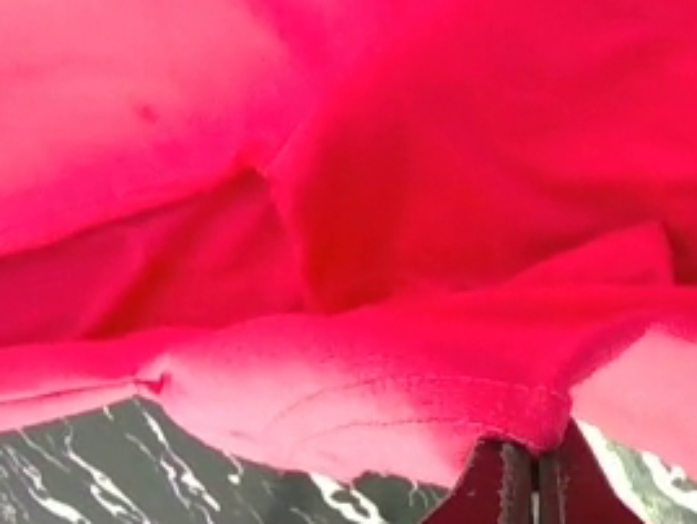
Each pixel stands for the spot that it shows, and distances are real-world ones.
distance between point (234, 89) and point (431, 47): 73 mm
point (529, 239) distance from viewpoint: 309 mm
estimated depth of point (231, 9): 313 mm
point (14, 263) distance to camera: 459 mm
